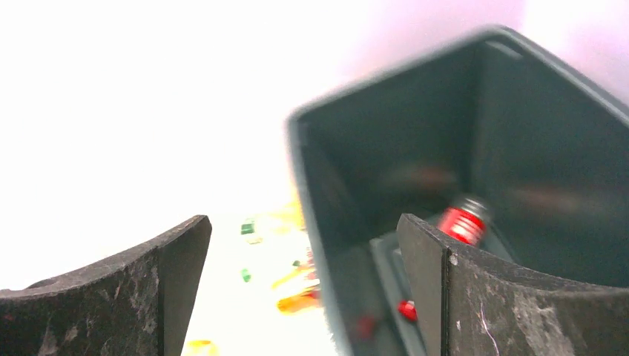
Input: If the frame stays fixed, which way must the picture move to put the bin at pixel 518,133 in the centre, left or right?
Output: left
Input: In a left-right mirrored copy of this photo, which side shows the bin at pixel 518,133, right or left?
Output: left
